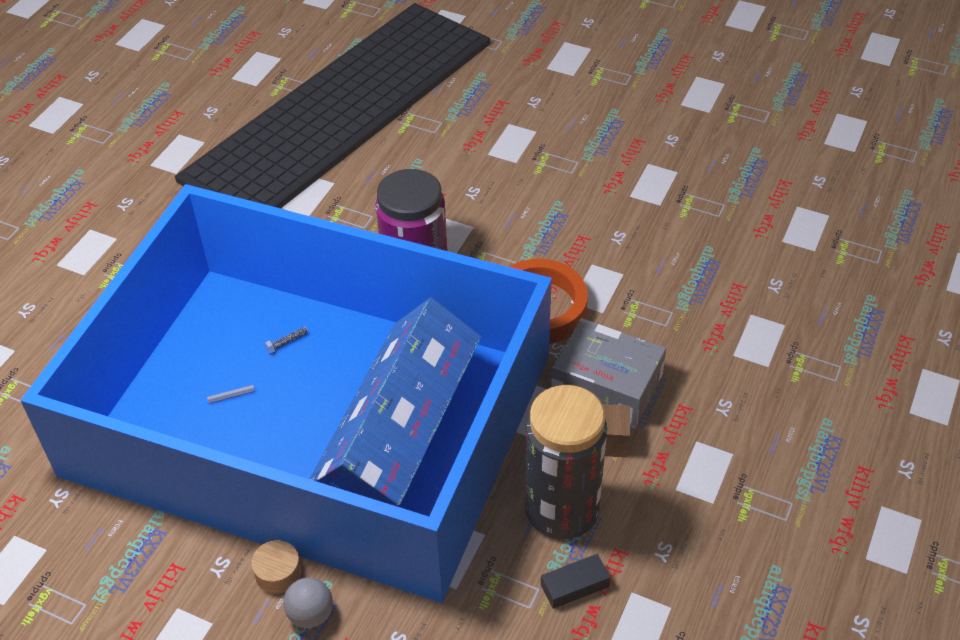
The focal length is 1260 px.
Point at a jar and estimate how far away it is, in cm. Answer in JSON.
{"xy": [565, 461], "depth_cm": 106.2}
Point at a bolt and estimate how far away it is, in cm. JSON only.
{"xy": [284, 340], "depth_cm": 131.1}
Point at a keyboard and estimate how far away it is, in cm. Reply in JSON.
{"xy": [336, 109], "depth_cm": 154.7}
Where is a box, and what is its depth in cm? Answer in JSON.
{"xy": [398, 405], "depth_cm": 115.8}
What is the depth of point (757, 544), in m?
1.155
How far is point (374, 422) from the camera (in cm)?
113.6
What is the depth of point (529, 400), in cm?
126.5
